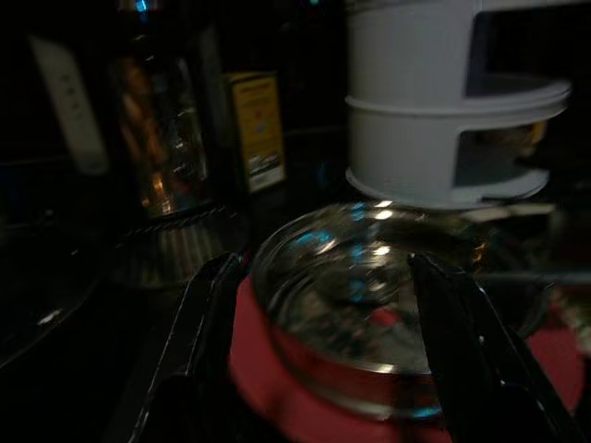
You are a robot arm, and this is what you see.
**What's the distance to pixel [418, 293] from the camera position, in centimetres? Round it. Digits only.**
10

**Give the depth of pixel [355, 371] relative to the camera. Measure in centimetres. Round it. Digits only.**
17

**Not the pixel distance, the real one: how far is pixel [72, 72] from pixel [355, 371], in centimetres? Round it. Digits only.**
31

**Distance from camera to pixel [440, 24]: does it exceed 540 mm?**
Nope

